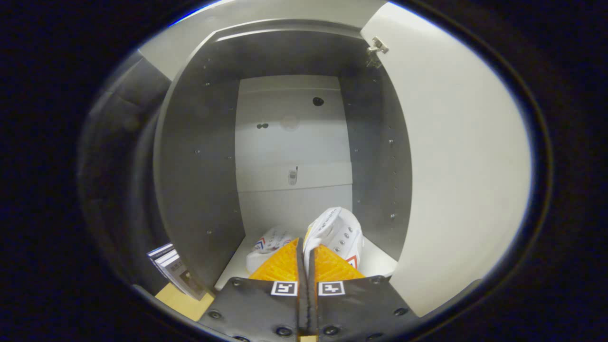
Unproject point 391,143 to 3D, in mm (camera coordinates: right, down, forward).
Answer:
(151, -70, 252)

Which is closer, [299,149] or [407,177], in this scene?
[407,177]

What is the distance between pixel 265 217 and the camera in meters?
0.434

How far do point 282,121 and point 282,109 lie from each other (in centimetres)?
4.7

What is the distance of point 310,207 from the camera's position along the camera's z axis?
449mm

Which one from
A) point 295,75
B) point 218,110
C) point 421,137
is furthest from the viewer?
point 295,75

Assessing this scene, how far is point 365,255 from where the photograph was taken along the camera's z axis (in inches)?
10.69

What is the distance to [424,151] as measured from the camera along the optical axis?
0.161 m

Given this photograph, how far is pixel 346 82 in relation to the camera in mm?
384

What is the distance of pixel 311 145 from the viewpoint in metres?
0.443

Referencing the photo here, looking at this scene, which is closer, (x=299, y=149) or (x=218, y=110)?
(x=218, y=110)

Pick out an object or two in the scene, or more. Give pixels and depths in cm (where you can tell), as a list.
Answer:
- open shoe cabinet [199,156]: 22.3 cm
- door [456,166]

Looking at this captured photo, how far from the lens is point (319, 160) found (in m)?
0.447

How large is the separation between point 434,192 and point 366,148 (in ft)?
0.744

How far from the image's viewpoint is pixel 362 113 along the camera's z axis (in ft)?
1.125

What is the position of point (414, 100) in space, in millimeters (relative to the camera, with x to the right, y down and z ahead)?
(148, -123, 153)

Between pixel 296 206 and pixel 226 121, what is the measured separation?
1.098 ft

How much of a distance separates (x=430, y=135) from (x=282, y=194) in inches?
15.33
